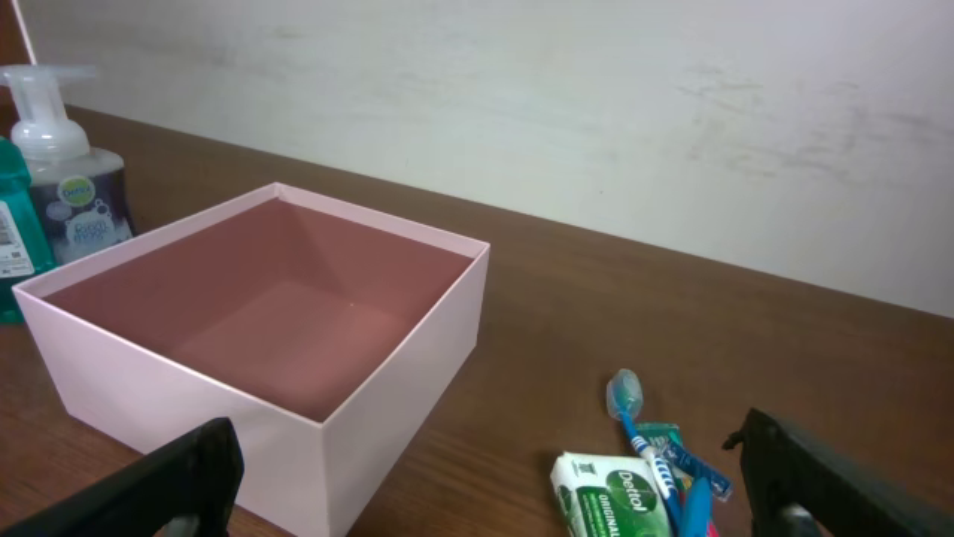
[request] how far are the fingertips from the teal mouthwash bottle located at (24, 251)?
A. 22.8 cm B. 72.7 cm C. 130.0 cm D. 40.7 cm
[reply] D
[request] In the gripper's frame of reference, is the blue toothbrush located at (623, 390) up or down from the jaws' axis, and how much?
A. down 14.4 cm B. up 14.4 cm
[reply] A
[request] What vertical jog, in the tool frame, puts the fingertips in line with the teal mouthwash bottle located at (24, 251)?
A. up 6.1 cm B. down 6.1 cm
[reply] B
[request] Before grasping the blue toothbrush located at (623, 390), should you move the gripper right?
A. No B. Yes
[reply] B
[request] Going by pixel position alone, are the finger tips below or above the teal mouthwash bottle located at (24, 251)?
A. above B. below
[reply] B
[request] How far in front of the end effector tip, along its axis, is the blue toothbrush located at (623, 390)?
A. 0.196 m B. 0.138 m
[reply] A
